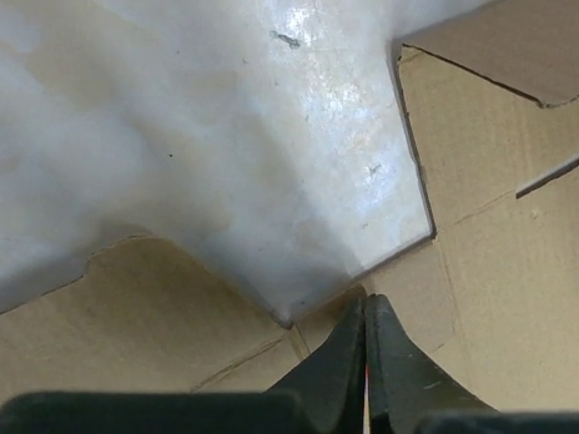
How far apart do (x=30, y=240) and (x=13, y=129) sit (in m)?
0.023

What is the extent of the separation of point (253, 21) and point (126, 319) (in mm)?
73

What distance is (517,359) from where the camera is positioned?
0.185 metres

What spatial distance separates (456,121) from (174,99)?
74mm

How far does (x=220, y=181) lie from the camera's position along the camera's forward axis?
0.420 feet

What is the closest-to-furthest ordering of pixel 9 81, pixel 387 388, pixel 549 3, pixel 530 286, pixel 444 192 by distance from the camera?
pixel 387 388 → pixel 9 81 → pixel 549 3 → pixel 444 192 → pixel 530 286

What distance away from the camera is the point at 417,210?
0.493ft

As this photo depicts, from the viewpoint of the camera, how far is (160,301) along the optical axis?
0.131 m

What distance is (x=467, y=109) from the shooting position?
144mm

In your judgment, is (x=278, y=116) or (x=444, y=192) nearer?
(x=278, y=116)

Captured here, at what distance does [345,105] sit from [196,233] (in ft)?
0.154

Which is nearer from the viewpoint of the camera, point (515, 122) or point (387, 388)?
point (387, 388)

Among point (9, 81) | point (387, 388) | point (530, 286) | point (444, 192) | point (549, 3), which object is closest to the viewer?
point (387, 388)

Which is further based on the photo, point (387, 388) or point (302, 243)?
point (302, 243)

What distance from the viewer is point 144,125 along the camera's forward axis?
119mm

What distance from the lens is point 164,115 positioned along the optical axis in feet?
0.392

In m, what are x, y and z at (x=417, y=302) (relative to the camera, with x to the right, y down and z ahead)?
(0.039, 0.026, 0.160)

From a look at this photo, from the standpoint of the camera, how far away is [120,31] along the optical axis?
0.366ft

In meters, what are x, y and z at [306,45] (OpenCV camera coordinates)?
(0.004, -0.039, 0.124)

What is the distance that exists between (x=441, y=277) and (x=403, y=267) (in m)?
0.015

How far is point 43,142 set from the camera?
114 mm

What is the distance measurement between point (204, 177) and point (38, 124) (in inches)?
1.32

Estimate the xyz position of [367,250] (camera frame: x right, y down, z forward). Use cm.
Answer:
(2.2, 0.9, 14.9)
